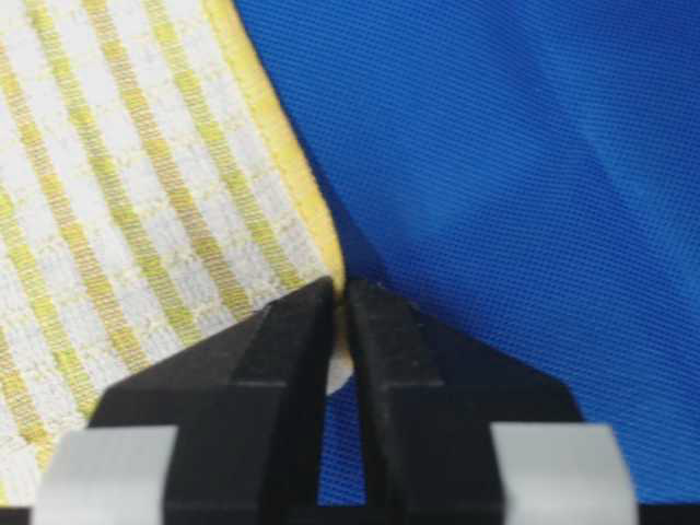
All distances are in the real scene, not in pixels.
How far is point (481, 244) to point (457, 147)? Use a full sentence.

Point (457, 147) lies at a distance from point (481, 244) of about 2.3 cm.

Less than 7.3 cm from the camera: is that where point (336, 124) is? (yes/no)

no

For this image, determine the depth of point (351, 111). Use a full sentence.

Point (351, 111) sits 16.0 cm from the camera.

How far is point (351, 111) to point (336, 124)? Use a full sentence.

Point (336, 124) lies at a distance from point (351, 111) of about 0.5 cm.

